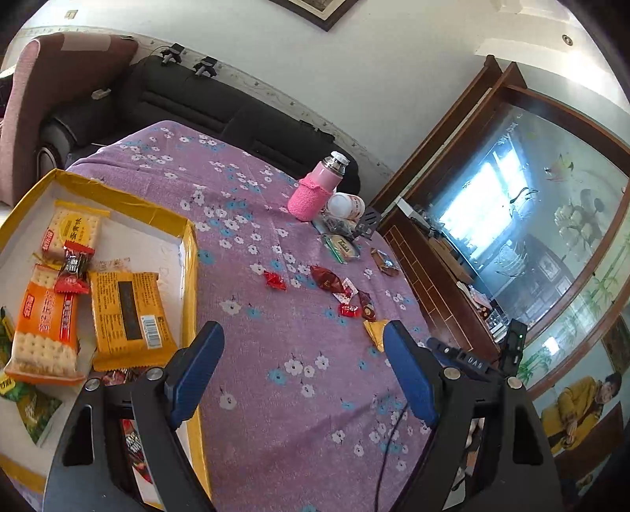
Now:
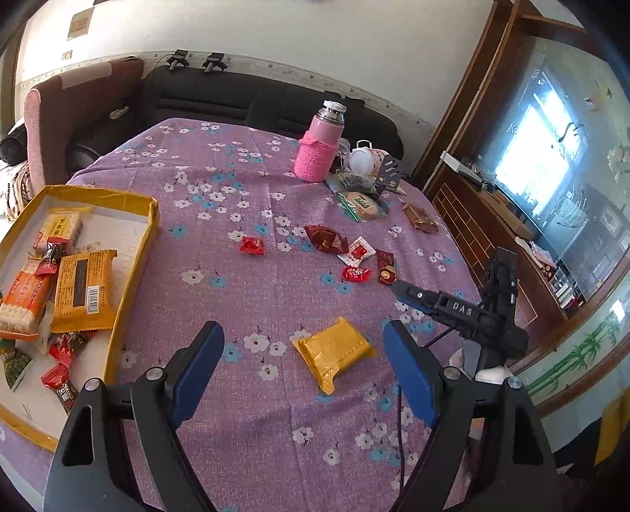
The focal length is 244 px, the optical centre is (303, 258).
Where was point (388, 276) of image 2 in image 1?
[369, 312]
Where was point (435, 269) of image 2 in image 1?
[398, 307]
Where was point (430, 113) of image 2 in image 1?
[391, 157]
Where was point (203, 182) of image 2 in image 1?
[218, 207]
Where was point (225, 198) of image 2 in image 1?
[239, 228]
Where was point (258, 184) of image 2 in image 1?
[263, 218]
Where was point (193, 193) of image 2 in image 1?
[209, 217]
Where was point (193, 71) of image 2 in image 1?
[183, 70]
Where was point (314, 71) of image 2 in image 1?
[296, 98]
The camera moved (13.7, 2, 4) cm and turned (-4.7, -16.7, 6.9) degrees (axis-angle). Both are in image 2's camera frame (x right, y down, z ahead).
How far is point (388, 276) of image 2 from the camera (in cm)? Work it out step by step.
In image 1: (369, 312)
Lens distortion: small
With the camera's turn undone = (369, 312) rotated by (4.7, 16.7, -6.9) degrees = (459, 283)
Parallax in x = 459 − 388 = 71 px
Pixels from centre = 459 − 303 = 156 px
Depth = (focal length × move right − pixels from centre × move ahead) ÷ parallax = (244 × 13.7 − 156 × 4) ÷ 71 = (3342.8 − 624) ÷ 71 = 2718.8 ÷ 71 = 38.3 cm
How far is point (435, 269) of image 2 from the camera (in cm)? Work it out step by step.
In image 1: (398, 307)
Lens distortion: too large to triangulate
Depth ≈ 45.2 cm
